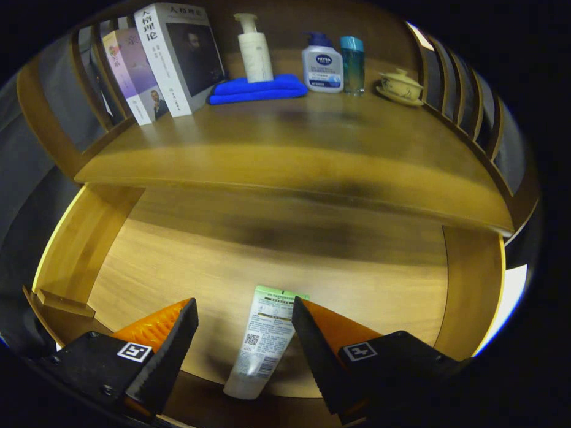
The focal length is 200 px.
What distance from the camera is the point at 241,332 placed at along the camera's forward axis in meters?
0.170

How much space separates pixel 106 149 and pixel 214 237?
0.230 meters

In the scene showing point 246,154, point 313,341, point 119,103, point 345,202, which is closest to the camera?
point 313,341

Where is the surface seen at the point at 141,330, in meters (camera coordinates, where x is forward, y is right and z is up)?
(0.070, -0.075, -0.074)

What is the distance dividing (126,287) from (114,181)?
0.542 feet

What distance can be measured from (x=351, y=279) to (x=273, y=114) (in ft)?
0.751

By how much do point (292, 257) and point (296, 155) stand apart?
0.130m

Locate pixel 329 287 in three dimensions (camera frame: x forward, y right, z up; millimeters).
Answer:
(202, 50, -89)

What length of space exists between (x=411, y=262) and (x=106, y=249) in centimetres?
43.5

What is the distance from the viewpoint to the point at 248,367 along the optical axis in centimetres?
14.1

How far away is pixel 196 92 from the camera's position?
0.216 meters

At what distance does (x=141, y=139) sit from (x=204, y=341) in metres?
0.295

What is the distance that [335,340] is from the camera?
0.081 metres

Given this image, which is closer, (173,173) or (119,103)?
(173,173)

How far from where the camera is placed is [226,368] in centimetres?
14.1

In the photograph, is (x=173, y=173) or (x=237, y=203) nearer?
(x=173, y=173)

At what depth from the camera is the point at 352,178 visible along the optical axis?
135mm

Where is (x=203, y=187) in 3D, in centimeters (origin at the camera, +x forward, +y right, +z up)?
(14.0, -6.0, 2.3)

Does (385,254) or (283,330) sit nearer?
(283,330)

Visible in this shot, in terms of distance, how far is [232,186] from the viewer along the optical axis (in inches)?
5.26

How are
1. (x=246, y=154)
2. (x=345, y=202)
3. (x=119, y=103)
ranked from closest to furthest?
(x=345, y=202)
(x=246, y=154)
(x=119, y=103)

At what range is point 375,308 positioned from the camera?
0.184 metres

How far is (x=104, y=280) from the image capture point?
0.188 meters
